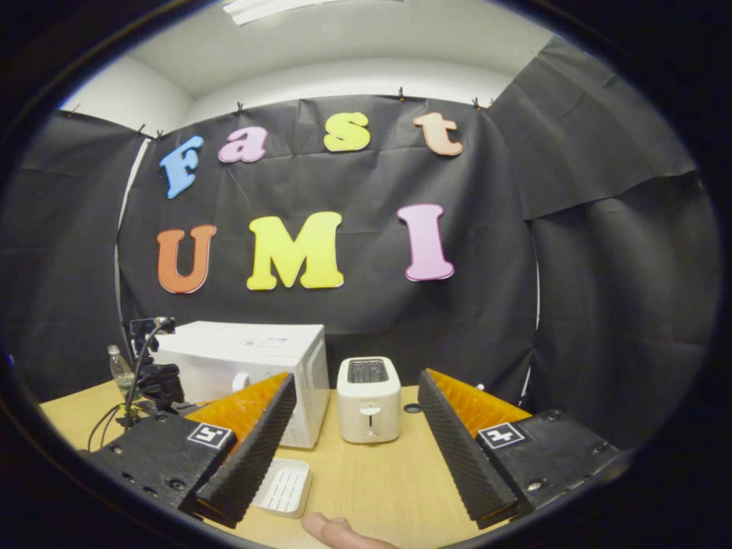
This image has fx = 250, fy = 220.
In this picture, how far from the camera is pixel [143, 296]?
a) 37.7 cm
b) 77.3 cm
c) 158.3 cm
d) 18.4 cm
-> b
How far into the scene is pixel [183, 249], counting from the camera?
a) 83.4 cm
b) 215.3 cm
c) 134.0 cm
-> a
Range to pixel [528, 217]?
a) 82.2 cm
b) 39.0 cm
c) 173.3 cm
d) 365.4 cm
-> a
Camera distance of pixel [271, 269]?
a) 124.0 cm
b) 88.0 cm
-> b
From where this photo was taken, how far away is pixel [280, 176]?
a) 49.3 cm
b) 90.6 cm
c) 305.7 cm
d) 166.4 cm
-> b
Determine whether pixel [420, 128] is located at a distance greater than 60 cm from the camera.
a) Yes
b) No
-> a
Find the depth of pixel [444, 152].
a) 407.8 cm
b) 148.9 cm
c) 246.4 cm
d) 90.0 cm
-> d
